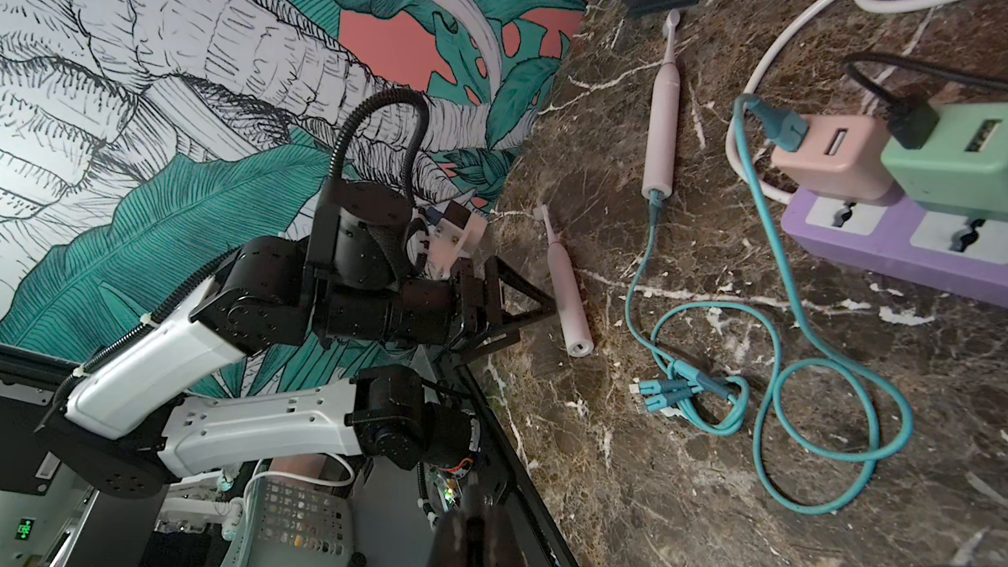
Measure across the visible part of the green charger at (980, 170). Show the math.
Actual span ≈ 4.5 cm
Opposite edges: (980, 103), (980, 217)
Apparent span = 217 − 103 = 114 px
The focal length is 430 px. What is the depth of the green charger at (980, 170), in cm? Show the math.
Distance = focal length × actual span / apparent span = 430 × 4.5 / 114 = 17.0 cm
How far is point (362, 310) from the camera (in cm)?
34.9
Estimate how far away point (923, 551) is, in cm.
18.8
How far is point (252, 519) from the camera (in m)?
0.64
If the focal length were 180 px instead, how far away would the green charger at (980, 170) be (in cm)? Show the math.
Distance = focal length × actual span / apparent span = 180 × 4.5 / 114 = 7.1 cm
